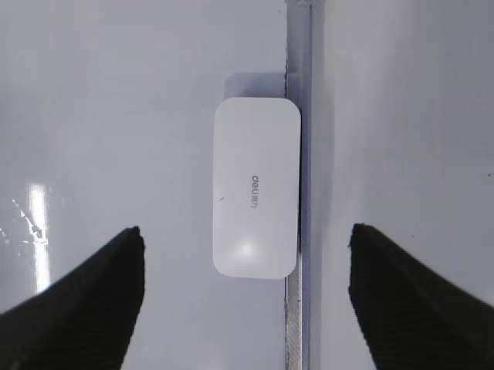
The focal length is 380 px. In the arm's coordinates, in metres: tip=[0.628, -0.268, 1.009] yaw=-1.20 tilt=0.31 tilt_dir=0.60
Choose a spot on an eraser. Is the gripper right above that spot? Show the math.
Eraser: at (256, 189)
Where the gripper would land: (256, 182)
Error right in the picture ≈ 0.000 m
Error up in the picture ≈ -0.005 m
Picture right, in the arm's axes = (cos(yaw), sin(yaw)) = (cos(-1.20), sin(-1.20)) = (0.362, -0.932)
Picture up, in the arm's axes = (-sin(yaw), cos(yaw)) = (0.932, 0.362)
Move = error right * picture right + error up * picture up = 0.000 * (0.362, -0.932) + (-0.005) * (0.932, 0.362) = (-0.005, -0.002) m
Target = tip + move = (0.628, -0.268) + (-0.005, -0.002) = (0.623, -0.270) m
Length of the move = sqrt((-0.005)^2 + (-0.002)^2) = 0.005 m
Lined up (within 0.02 m)? 0.005 < 0.02, so yes
